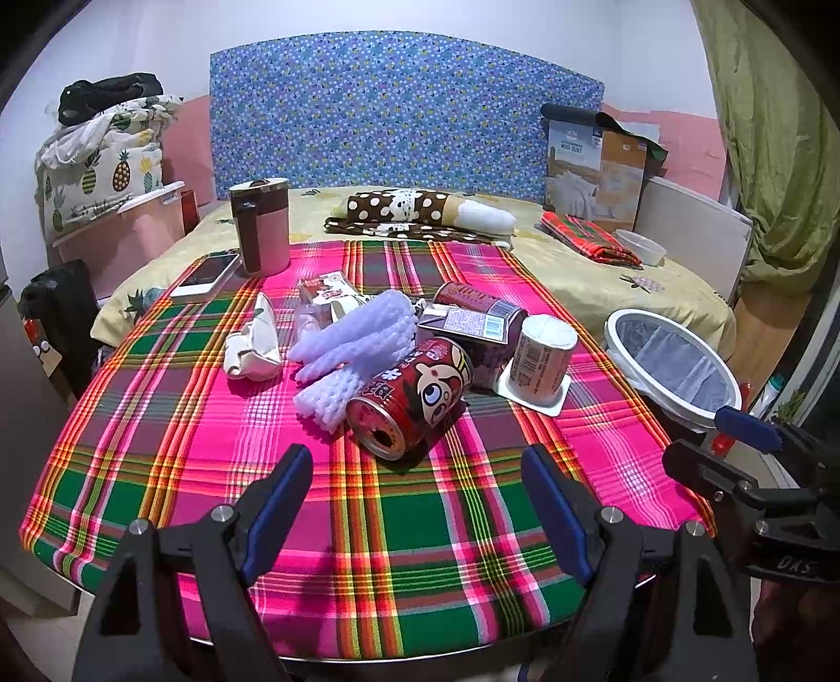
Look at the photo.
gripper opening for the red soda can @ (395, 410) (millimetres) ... 46
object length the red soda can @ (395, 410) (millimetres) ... 96
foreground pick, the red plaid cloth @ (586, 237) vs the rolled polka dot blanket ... rolled polka dot blanket
